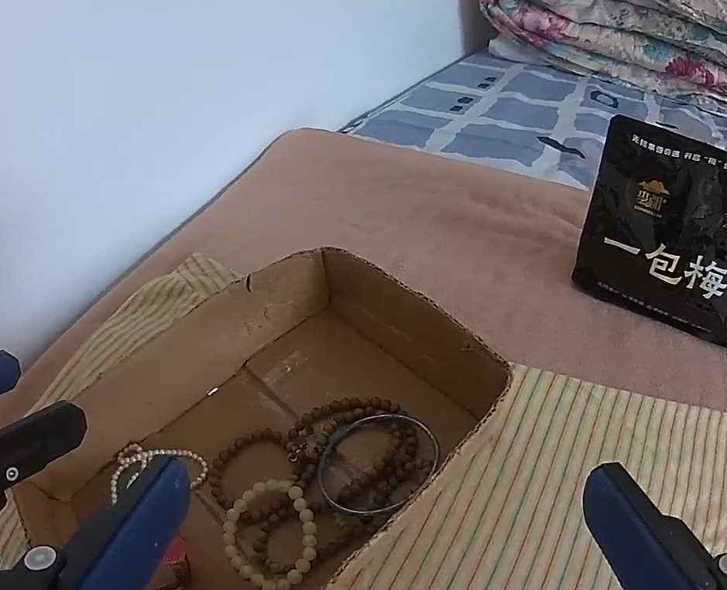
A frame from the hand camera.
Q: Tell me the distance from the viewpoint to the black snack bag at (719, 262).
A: 29.8 cm.
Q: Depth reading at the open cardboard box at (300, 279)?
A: 33.3 cm.
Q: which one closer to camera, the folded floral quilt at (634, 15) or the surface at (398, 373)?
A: The surface at (398, 373).
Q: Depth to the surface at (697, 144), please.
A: 27.9 cm.
